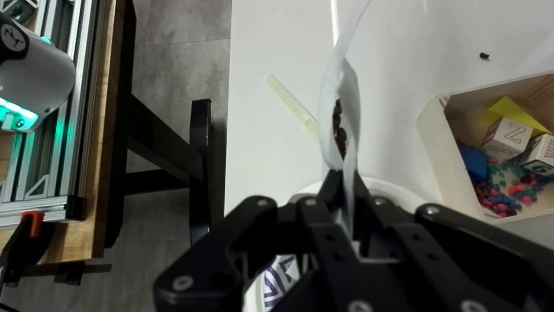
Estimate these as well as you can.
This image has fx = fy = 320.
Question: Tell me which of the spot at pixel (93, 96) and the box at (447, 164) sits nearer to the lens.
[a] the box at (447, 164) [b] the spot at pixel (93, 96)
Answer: [a] the box at (447, 164)

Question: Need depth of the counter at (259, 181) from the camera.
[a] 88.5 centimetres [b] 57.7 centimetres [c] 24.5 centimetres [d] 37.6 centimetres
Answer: [d] 37.6 centimetres

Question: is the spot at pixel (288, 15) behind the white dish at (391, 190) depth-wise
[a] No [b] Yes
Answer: [b] Yes

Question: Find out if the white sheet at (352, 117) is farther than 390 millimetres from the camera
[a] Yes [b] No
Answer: [b] No

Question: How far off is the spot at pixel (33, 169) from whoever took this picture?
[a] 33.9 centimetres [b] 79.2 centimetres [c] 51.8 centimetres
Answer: [c] 51.8 centimetres

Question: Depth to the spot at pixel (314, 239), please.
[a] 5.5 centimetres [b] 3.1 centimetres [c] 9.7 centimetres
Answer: [c] 9.7 centimetres

